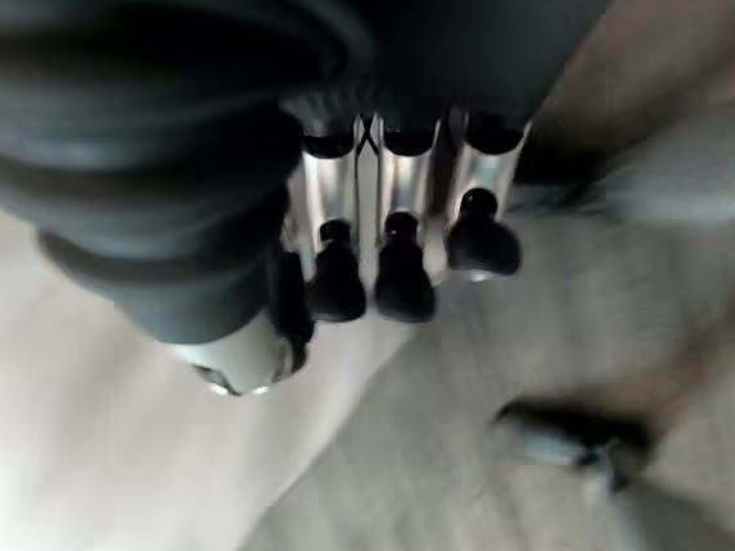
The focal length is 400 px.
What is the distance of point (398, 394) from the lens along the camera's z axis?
1.903 feet

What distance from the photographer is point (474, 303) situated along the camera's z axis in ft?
1.72

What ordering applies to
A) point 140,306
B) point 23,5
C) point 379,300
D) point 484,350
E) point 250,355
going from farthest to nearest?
point 484,350 → point 379,300 → point 250,355 → point 140,306 → point 23,5

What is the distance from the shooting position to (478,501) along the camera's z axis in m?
0.56

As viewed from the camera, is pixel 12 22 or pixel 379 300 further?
pixel 379 300

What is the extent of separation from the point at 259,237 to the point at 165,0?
0.03m

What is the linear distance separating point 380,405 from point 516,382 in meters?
0.19

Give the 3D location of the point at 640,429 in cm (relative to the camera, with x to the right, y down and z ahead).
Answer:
(31.7, 18.0, 48.2)

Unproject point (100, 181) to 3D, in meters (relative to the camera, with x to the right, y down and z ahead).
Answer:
(-0.032, -0.011, 0.047)

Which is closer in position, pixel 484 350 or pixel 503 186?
pixel 503 186

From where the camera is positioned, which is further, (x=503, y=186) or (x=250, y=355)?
(x=503, y=186)

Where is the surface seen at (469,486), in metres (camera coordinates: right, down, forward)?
(0.144, 0.298, 0.565)

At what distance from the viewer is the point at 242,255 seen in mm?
64

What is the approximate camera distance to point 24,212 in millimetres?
49

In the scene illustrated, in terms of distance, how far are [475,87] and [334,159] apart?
4.4cm

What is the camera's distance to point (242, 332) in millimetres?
79

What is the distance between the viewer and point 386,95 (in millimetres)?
74

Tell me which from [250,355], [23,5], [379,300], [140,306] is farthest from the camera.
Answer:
[379,300]

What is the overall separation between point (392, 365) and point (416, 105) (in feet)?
1.71

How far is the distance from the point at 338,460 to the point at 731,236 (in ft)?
1.88

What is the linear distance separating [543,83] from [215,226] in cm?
7.4

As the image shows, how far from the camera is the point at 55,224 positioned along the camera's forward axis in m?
0.05

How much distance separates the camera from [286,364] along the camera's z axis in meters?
0.10
